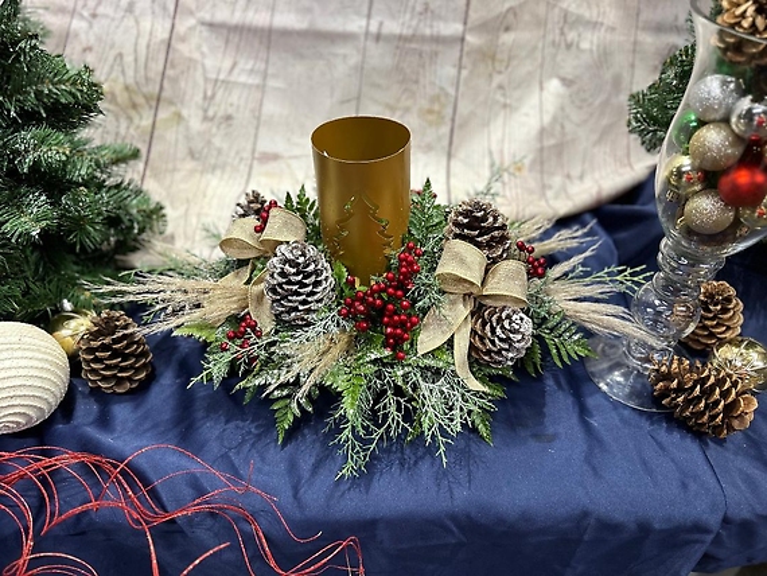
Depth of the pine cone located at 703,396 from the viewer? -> 90.6 centimetres.
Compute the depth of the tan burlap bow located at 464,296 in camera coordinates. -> 90.5 centimetres.
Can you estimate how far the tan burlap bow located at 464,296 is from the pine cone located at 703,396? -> 23.9 centimetres.
